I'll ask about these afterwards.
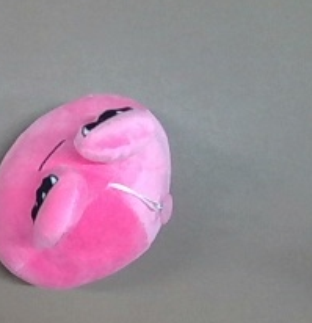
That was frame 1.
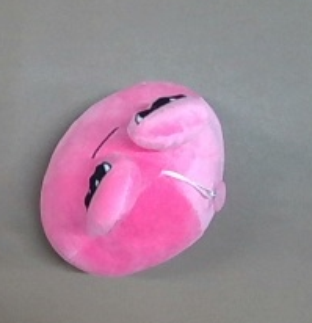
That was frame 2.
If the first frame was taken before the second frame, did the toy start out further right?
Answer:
No.
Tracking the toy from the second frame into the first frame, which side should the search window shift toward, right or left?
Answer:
Left.
